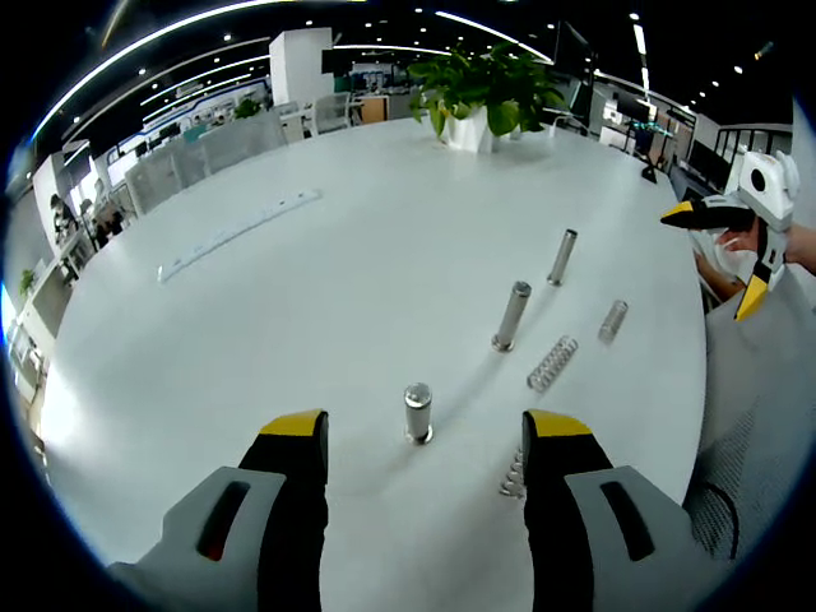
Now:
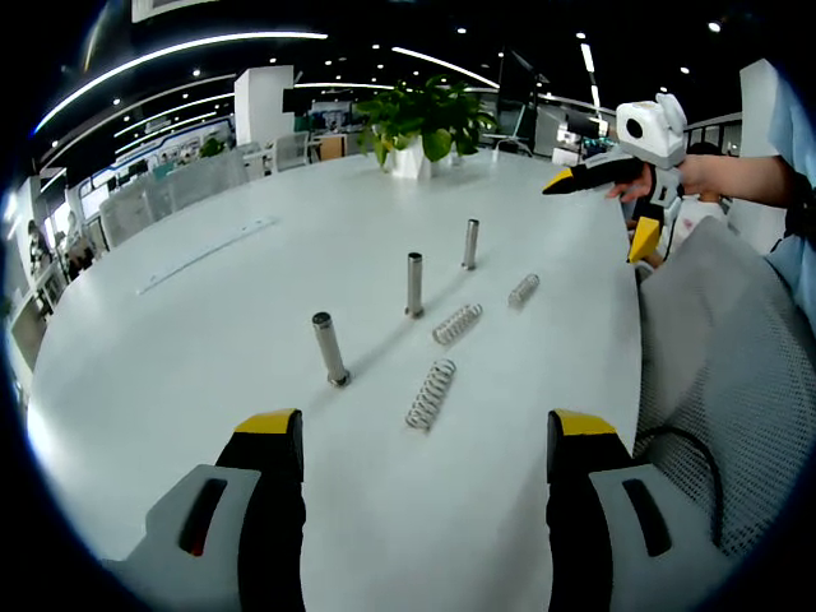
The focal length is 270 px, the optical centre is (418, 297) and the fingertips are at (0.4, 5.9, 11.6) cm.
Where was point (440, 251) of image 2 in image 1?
[512, 249]
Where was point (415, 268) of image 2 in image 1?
[518, 302]
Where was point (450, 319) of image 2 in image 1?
[546, 362]
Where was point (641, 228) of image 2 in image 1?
[752, 288]
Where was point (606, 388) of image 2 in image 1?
[676, 443]
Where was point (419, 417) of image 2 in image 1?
[512, 482]
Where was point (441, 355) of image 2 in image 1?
[535, 402]
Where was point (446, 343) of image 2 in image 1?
[543, 390]
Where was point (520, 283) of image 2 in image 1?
[610, 312]
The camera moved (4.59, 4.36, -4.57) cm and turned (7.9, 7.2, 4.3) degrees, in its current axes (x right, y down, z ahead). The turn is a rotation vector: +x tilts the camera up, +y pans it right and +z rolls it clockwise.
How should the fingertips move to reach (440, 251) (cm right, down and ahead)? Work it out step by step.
Match in image 1: (512, 249)
Lens distortion: too large to triangulate
Depth ≈ 33.9 cm
Right of the camera = (x - centre x) × depth / focal length = (440 - 418) × 33.9 / 270 = 2.8 cm
Down from the camera = (y - centre y) × depth / focal length = (251 - 297) × 33.9 / 270 = -5.8 cm
Offset = (right, down, depth) - fingertips = (2.8, -5.8, 33.9) - (0.4, 5.9, 11.6) = (2.4, -11.7, 22.3) cm
Between the fingers? no
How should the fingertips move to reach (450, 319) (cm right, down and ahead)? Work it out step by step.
Match in image 1: (546, 362)
Lens distortion: small
With the camera's turn undone = (546, 362) rotated by (-7.9, -7.2, -4.3) degrees = (517, 390)
Parallax in y = 390 - 319 = 71 px
Pixels from centre = 390 - 297 = 93 px
Depth = (focal length × move down - pixels from centre × move ahead) / parallax = (270 × 4.36 - 93 × (-4.57)) / 71 = (1177.2 - (-425.01)) / 71 = 1602.21 / 71 = 22.6 cm
Right of the camera = (x - centre x) × depth / focal length = (450 - 418) × 22.6 / 270 = 2.7 cm
Down from the camera = (y - centre y) × depth / focal length = (319 - 297) × 22.6 / 270 = 1.8 cm
Offset = (right, down, depth) - fingertips = (2.7, 1.8, 22.6) - (0.4, 5.9, 11.6) = (2.3, -4.1, 11.0) cm
Between the fingers? no
